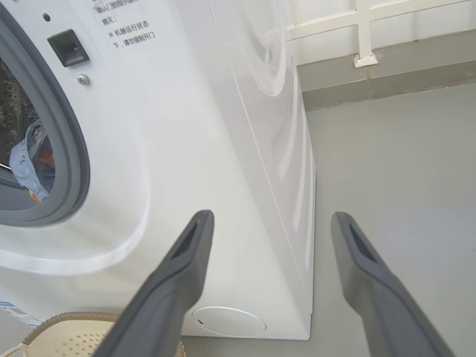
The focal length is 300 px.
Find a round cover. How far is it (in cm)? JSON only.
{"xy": [229, 320], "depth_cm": 38.5}
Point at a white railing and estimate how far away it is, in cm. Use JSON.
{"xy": [360, 13], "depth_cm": 75.5}
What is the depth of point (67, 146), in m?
0.24
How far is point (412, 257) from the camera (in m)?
0.46
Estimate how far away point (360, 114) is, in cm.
76.2
